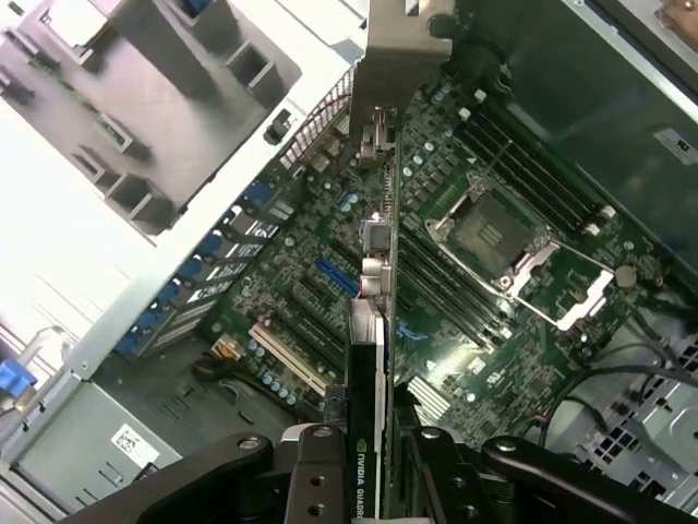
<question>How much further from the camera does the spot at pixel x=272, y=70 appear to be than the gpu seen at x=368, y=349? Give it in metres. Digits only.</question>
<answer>0.223</answer>
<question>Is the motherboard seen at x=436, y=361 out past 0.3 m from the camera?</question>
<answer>Yep.</answer>
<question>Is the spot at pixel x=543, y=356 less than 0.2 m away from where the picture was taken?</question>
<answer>Nope.</answer>
